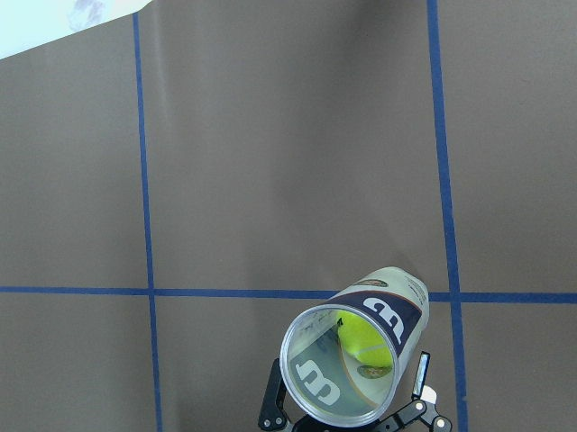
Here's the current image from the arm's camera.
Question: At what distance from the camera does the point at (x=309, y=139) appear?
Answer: 19 inches

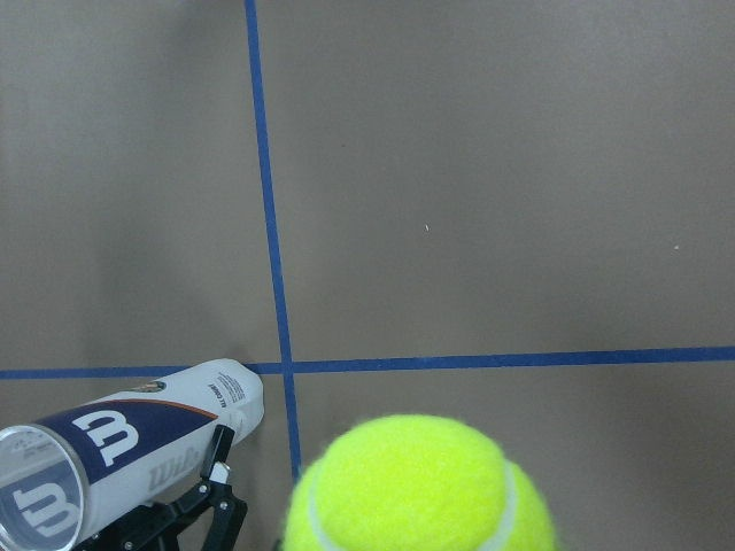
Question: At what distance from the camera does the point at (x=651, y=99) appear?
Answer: 15 inches

